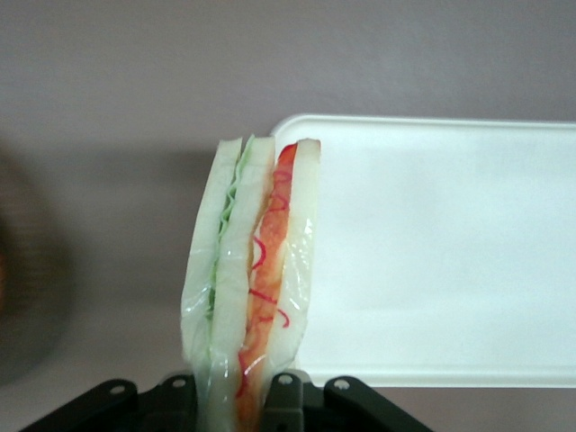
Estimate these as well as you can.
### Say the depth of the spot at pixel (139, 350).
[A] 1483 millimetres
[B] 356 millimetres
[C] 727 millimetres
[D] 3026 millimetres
B

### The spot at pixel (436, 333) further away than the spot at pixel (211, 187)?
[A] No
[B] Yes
B

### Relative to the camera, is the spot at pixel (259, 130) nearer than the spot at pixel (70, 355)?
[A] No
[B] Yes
B

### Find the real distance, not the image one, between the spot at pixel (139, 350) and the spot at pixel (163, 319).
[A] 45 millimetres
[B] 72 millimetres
A

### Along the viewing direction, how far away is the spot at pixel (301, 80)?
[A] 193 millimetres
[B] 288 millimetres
B

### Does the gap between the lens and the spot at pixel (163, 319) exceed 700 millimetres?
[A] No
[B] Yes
A

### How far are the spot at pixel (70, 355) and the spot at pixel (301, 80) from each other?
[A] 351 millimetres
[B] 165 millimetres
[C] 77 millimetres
A

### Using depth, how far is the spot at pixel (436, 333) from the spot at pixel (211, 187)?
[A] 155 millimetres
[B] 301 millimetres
B

